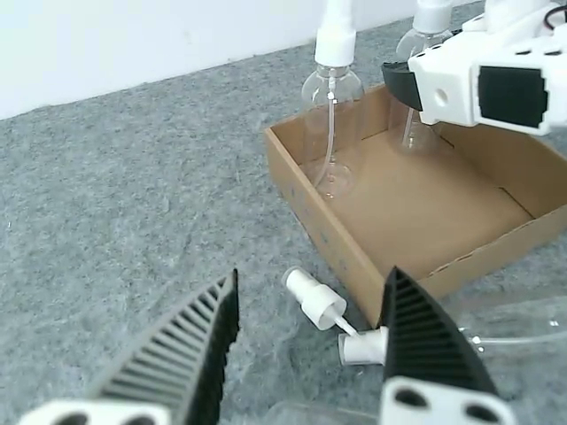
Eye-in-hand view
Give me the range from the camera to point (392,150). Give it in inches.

13.9 in

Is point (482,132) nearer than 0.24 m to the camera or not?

no

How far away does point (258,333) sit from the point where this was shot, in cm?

25.7 cm

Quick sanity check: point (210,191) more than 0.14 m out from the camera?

yes

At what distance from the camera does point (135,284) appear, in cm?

28.6 cm

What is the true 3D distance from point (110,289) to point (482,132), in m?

0.306 m

